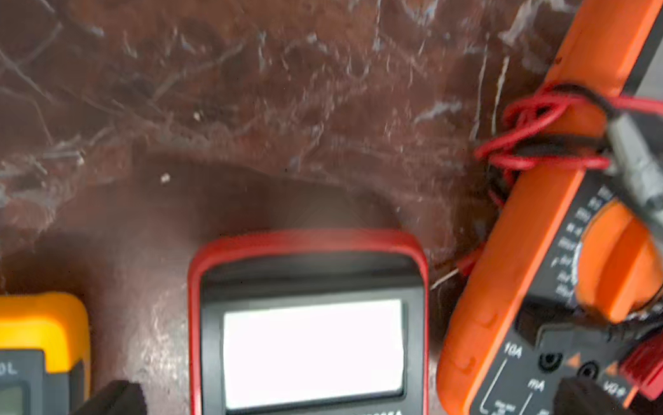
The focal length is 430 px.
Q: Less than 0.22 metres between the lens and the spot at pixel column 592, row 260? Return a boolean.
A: true
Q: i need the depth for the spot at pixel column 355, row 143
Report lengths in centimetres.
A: roughly 17.7 centimetres
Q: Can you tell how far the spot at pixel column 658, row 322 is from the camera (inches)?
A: roughly 6.0 inches
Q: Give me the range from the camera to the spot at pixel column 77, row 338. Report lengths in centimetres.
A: roughly 15.4 centimetres
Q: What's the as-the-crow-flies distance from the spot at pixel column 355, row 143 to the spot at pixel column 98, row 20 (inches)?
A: roughly 4.2 inches
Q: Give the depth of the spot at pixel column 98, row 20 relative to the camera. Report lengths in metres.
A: roughly 0.156 metres
